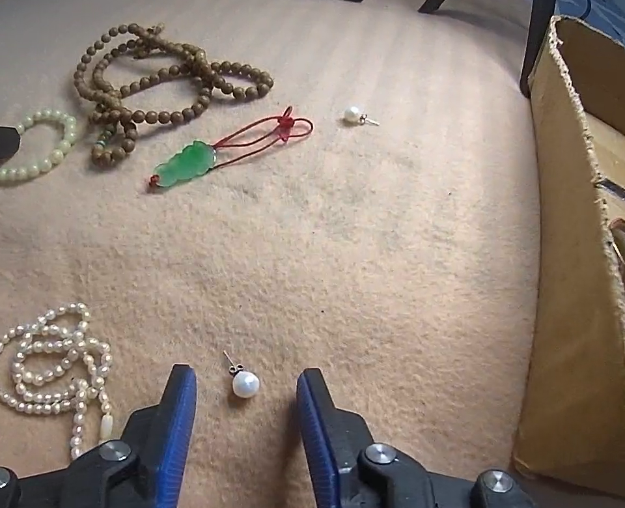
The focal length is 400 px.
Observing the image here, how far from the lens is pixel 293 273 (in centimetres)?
15.3

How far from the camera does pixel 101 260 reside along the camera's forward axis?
0.490 ft

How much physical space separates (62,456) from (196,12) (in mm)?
308

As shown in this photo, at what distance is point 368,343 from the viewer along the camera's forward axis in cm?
14.1

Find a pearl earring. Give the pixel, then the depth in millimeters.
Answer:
(245, 383), 126 millimeters

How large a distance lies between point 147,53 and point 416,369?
0.250 meters

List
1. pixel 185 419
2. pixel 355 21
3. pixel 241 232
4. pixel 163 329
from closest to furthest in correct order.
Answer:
pixel 185 419
pixel 163 329
pixel 241 232
pixel 355 21

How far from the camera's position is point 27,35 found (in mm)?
256

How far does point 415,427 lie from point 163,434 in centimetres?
8.7

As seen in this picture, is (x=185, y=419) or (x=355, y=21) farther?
(x=355, y=21)

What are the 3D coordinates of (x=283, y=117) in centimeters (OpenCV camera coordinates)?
(-1.3, -6.7, 19.0)

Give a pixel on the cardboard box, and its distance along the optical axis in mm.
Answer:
(583, 275), 111 mm

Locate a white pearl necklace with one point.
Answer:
(54, 361)

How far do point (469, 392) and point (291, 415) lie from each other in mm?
65

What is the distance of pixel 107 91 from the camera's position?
201 millimetres

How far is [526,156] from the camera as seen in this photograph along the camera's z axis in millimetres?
203

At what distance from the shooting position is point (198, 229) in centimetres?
16.0

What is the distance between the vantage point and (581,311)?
0.348 ft

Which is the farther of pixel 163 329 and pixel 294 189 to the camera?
pixel 294 189

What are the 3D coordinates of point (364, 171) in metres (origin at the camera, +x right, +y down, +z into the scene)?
(0.025, -0.038, 0.183)
